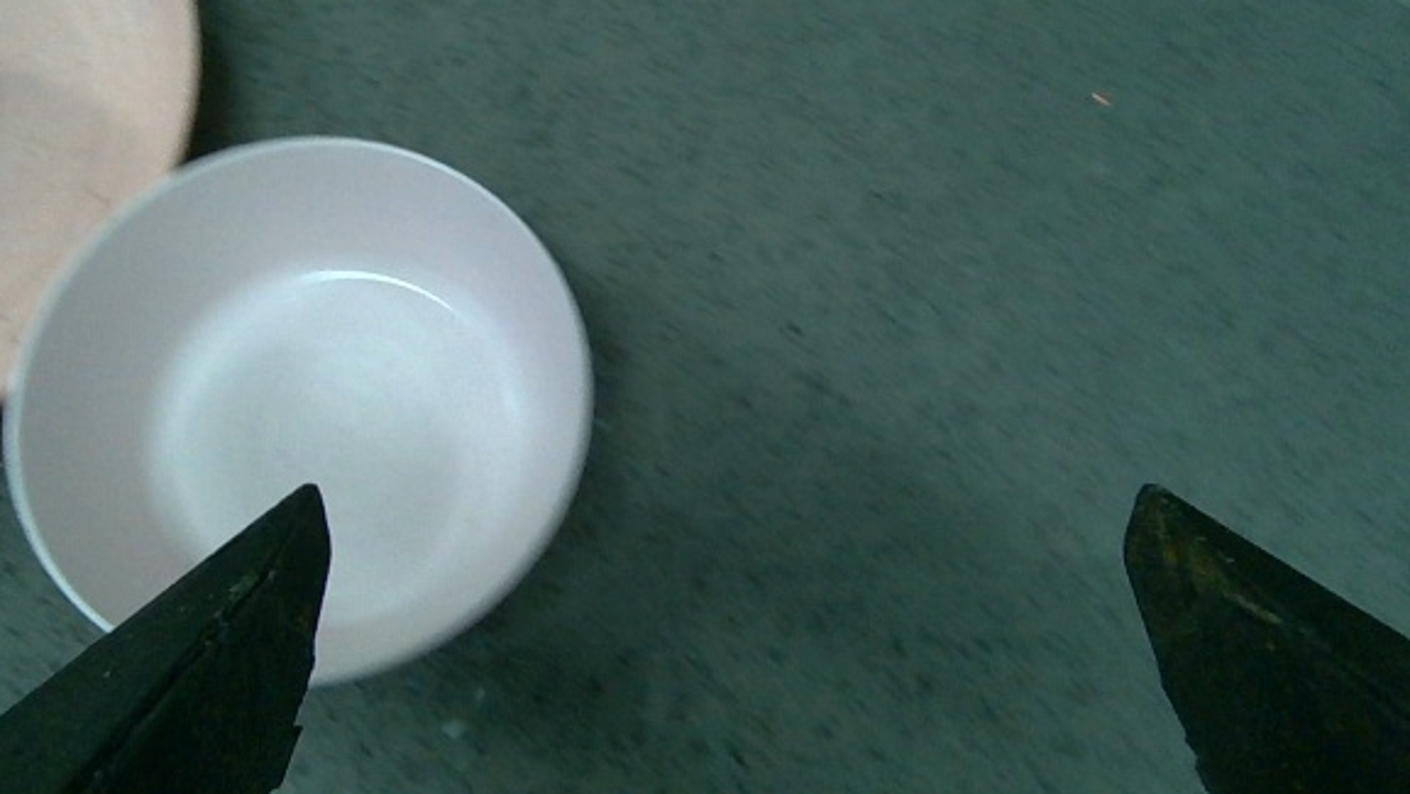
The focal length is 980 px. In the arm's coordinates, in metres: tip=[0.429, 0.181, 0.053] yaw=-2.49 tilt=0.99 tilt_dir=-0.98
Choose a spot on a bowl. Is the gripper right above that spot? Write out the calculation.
Bowl: pixel (326, 311)
Spot straight below the gripper: (591, 665)
Gap right in the image ≈ -0.073 m
Gap up in the image ≈ 0.083 m
Image right, in the arm's axes = (cos(yaw), sin(yaw)) = (cos(-2.49), sin(-2.49)) = (-0.795, -0.606)
Image up, in the arm's axes = (-sin(yaw), cos(yaw)) = (0.606, -0.795)
Move = gap right × image right + gap up × image up = -0.073 × (-0.795, -0.606) + 0.083 × (0.606, -0.795) = (0.108, -0.022) m
Goal = tip + move = (0.429, 0.181) + (0.108, -0.022) = (0.537, 0.159) m
Distance to move = √(0.108² + (-0.022)²) = 0.110 m
Lined up (within 0.02 m)? 0.110 ≥ 0.02, so no
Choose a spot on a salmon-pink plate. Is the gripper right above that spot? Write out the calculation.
Salmon-pink plate: pixel (23, 23)
Spot straight below the gripper: (591, 665)
Gap right in the image ≈ -0.173 m
Gap up in the image ≈ 0.169 m
Image right, in the arm's axes = (cos(yaw), sin(yaw)) = (cos(-2.49), sin(-2.49)) = (-0.795, -0.606)
Image up, in the arm's axes = (-sin(yaw), cos(yaw)) = (0.606, -0.795)
Move = gap right × image right + gap up × image up = -0.173 × (-0.795, -0.606) + 0.169 × (0.606, -0.795) = (0.240, -0.030) m
Goal = tip + move = (0.429, 0.181) + (0.240, -0.030) = (0.669, 0.151) m
Distance to move = √(0.240² + (-0.030)²) = 0.242 m
Lined up (within 0.02 m)? 0.242 ≥ 0.02, so no
